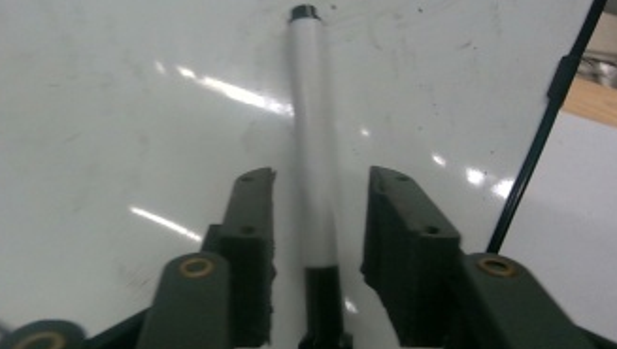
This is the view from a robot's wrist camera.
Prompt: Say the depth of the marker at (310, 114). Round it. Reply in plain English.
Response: The camera depth at the marker at (310, 114) is 0.12 metres.

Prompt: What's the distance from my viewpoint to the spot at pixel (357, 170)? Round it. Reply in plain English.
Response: The camera is separated from the spot at pixel (357, 170) by 0.12 metres.

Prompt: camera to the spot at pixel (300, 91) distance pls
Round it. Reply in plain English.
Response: Relative to the camera, the spot at pixel (300, 91) sits at a depth of 0.12 metres.

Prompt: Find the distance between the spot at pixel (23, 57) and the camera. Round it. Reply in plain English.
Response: The distance from the camera to the spot at pixel (23, 57) is 0.14 metres.

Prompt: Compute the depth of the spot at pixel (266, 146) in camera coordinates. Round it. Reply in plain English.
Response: The spot at pixel (266, 146) is at a depth of 0.13 metres.

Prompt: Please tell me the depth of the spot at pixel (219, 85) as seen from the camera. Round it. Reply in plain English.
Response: Seen from the camera, the spot at pixel (219, 85) lies at a depth of 0.13 metres.

